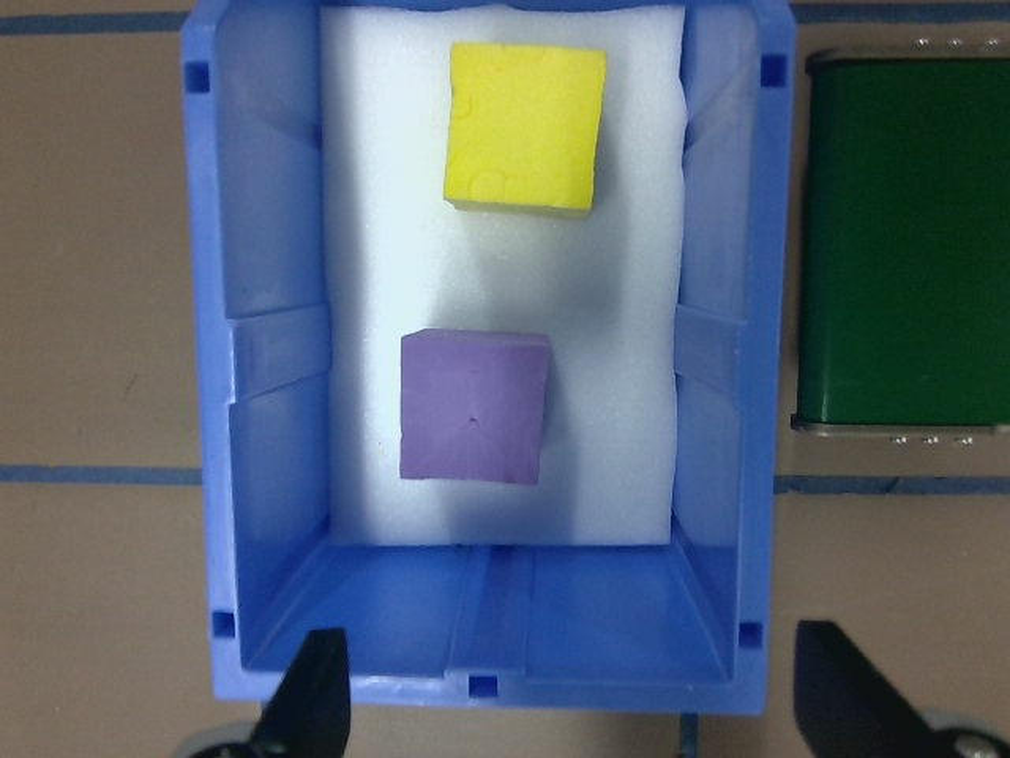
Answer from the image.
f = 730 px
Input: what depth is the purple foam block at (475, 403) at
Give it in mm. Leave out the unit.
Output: 295
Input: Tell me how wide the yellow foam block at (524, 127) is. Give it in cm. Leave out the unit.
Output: 5.8
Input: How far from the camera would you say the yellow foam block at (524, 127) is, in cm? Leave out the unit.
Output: 28.1
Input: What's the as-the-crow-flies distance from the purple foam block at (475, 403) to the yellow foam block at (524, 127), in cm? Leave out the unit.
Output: 11.0
